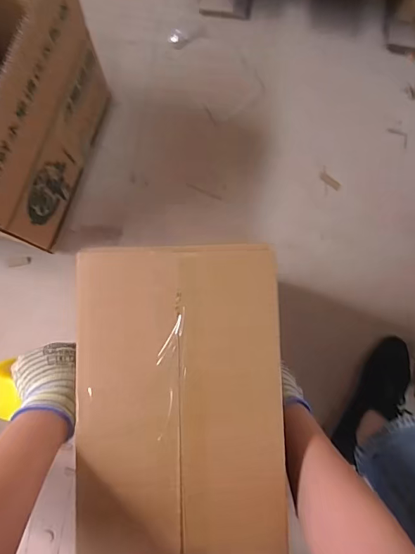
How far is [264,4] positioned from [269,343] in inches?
27.84

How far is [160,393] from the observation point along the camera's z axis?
380 mm

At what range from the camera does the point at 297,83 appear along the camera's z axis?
29.41 inches

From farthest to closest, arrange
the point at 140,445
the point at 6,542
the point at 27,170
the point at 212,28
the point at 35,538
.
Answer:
the point at 212,28 → the point at 35,538 → the point at 27,170 → the point at 140,445 → the point at 6,542

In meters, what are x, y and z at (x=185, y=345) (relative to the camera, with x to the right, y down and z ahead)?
(-0.021, 0.066, 0.384)

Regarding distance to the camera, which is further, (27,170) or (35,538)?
(35,538)

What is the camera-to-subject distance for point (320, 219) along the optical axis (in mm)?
752

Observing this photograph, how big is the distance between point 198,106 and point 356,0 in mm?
412

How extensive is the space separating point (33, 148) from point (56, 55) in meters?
0.115

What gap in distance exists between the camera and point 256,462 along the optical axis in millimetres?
382

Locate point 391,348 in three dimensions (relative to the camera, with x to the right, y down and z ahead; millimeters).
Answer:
(324, 126, 688)

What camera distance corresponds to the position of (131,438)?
37.6 cm

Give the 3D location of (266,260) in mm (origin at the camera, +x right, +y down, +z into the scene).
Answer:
(60, -17, 393)

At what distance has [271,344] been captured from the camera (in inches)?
15.21

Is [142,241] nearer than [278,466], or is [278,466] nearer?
[278,466]

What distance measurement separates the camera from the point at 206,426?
383mm

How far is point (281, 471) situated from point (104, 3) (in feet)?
3.253

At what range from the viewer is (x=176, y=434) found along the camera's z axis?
1.239 feet

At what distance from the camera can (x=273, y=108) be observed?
2.461ft

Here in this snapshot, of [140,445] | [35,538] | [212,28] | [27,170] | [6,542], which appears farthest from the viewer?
[212,28]

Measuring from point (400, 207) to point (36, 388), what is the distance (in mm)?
697

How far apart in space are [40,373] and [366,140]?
710mm

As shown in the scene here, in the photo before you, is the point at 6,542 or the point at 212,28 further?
the point at 212,28
